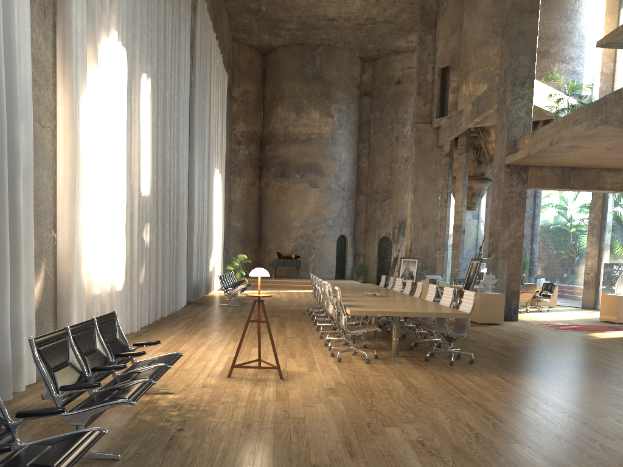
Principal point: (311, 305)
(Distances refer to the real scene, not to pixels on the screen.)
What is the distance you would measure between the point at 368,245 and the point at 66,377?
25.0m

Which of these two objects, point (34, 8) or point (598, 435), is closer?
point (598, 435)

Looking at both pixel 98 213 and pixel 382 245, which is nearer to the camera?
pixel 98 213

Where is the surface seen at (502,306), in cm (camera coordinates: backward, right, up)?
(-1246, 445, -1)

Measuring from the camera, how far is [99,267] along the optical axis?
23.2ft

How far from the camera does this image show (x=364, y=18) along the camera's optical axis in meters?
22.6

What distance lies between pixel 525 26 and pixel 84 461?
13744mm

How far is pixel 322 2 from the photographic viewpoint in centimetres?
2128

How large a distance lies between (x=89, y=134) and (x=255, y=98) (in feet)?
70.9

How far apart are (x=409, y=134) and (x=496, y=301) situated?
16.2 metres

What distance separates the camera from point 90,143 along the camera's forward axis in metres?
6.67

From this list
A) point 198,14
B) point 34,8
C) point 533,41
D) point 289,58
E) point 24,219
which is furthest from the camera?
point 289,58

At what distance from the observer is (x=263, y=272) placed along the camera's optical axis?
6213 millimetres

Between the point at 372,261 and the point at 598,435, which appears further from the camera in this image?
the point at 372,261

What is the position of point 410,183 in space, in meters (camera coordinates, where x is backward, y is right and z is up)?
(-20.16, 3.75, 4.62)

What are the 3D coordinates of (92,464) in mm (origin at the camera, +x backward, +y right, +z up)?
(-3569, -1460, -1063)

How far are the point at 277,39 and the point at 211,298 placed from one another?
14.6 metres

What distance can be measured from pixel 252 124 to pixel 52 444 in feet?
84.5

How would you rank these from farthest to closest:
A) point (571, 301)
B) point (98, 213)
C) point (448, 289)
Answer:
1. point (571, 301)
2. point (448, 289)
3. point (98, 213)

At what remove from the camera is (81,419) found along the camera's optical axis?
11.8ft

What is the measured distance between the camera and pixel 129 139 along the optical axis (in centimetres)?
834

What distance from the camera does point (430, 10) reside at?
1947 cm

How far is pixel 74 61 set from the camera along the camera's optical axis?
19.9 ft
